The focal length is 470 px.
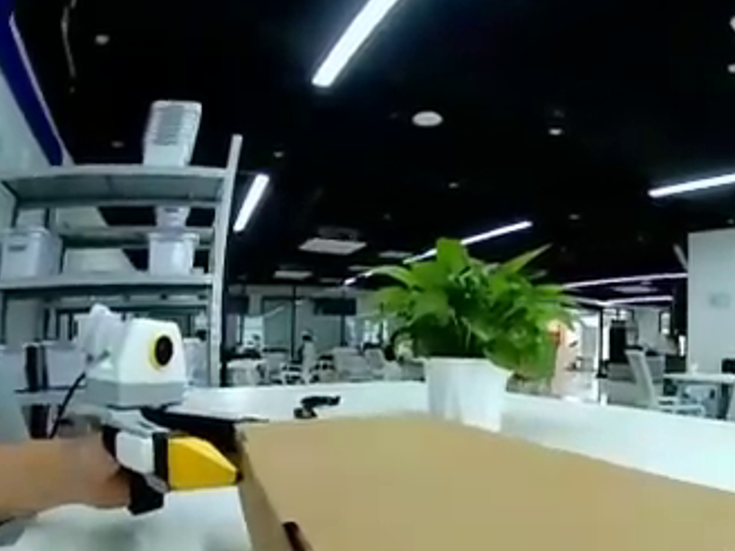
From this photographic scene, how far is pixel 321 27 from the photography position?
2474mm

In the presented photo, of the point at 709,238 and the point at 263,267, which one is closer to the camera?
the point at 709,238

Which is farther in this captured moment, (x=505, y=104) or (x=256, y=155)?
(x=256, y=155)

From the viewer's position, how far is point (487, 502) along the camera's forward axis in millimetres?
134

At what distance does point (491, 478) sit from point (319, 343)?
601.0cm

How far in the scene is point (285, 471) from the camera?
0.599 feet

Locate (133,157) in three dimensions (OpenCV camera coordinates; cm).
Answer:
(-212.8, -113.7, 377.2)

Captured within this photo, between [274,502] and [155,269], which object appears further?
[155,269]

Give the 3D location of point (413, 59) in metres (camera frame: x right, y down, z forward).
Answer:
(0.199, -1.359, 2.728)

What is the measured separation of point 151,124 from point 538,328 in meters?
2.394

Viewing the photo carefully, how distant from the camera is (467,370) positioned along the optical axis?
2.488 ft

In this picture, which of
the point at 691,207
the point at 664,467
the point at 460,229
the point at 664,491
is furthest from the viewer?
the point at 460,229

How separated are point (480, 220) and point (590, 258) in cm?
139.1

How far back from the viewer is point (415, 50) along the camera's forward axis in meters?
2.635

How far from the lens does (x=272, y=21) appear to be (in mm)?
2396

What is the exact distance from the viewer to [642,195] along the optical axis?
4.060 metres

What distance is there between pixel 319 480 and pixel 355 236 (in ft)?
19.088

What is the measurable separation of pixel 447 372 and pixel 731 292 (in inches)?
187.11

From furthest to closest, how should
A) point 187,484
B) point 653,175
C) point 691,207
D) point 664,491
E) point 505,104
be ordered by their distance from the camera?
point 691,207 > point 653,175 > point 505,104 > point 187,484 > point 664,491

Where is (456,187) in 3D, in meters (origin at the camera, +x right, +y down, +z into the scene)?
(0.833, -0.889, 4.579)

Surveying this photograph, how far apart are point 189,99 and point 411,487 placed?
141.63 inches

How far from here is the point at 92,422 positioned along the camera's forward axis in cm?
29.5

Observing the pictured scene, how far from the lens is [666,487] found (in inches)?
5.17
